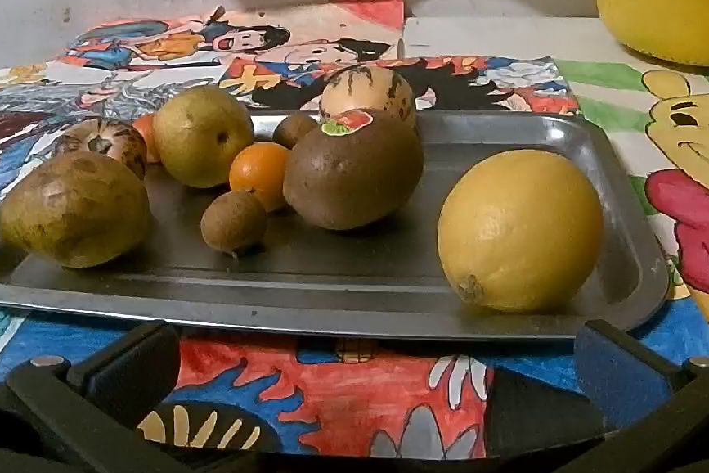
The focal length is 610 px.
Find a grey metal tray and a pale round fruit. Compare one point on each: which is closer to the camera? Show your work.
Grey metal tray: at (376, 280), depth ≈ 24.3 cm
Pale round fruit: at (522, 218), depth ≈ 18.7 cm
Comparison: 18.7 < 24.3
Answer: pale round fruit
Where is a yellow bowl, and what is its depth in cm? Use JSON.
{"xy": [703, 11], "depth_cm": 40.2}
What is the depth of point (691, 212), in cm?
27.2
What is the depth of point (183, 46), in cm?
57.9
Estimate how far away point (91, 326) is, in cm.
22.1
